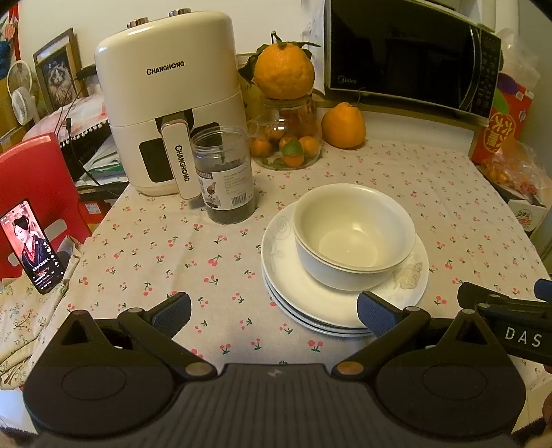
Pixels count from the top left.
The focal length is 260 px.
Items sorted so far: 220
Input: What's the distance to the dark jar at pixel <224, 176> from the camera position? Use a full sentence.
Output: From the lens, the dark jar at pixel <224, 176> is about 11.7 inches away.
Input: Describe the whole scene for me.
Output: A table with a small red pattern on a pale cover holds a stack of white plates and bowls, a cream appliance marked CHANGHONG, jars and orange fruit. A black microwave stands at the back, and a lit phone screen shows on the left. The black gripper fills the bottom of the view.
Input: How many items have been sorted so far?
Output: 220 items have been sorted so far.
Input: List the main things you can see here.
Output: Bowls, plates, cream appliance, jars, orange fruit, microwave, phone, black gripper
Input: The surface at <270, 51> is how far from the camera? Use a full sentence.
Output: Measured from the camera, the surface at <270, 51> is 12.5 inches away.
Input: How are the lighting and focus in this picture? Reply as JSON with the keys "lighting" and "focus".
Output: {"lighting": "bright and even", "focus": "mostly sharp"}
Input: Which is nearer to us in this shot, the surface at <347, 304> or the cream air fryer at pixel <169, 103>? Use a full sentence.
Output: Between the surface at <347, 304> and the cream air fryer at pixel <169, 103>, the one more in the foreground is the surface at <347, 304>.
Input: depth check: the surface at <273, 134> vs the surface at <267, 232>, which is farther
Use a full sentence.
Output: In terms of distance to the camera, between the surface at <273, 134> and the surface at <267, 232> the larger belongs to the surface at <273, 134>.
